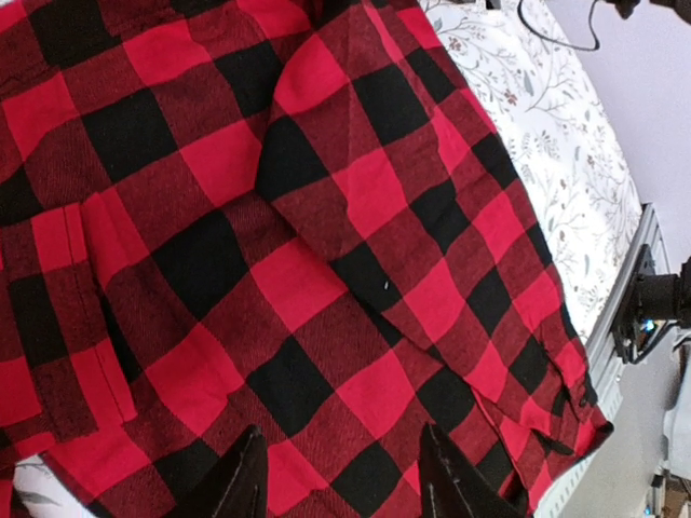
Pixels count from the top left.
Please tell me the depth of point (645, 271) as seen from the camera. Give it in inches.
16.2
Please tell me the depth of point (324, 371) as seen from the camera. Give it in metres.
0.187
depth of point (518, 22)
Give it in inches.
13.5
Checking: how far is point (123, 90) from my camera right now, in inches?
6.1
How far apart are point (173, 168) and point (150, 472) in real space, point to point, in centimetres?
14.8
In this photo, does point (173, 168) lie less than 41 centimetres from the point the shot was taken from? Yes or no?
Yes.
